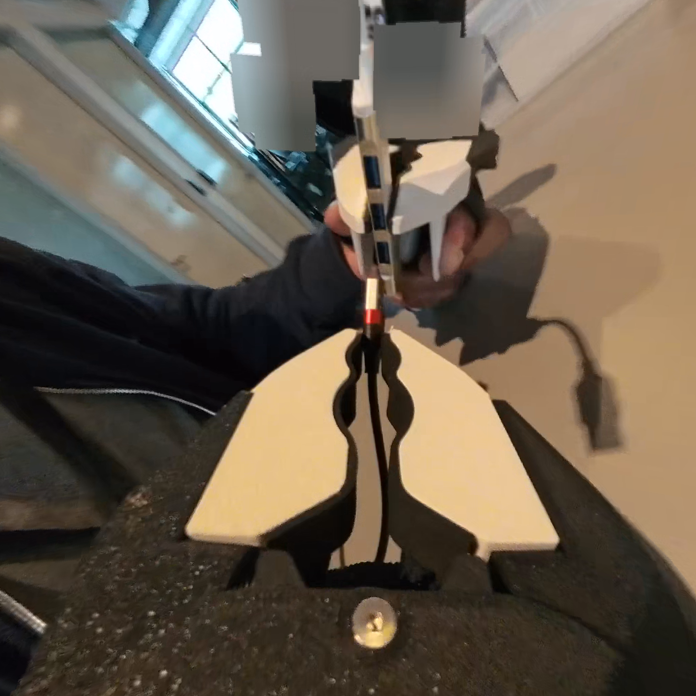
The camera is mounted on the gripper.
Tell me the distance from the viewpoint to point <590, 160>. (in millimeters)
262
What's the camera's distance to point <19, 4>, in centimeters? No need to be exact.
271
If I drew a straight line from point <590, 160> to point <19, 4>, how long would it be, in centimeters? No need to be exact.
399
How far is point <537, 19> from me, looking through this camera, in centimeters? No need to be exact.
35
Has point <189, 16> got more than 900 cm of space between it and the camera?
no
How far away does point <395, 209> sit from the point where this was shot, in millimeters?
148
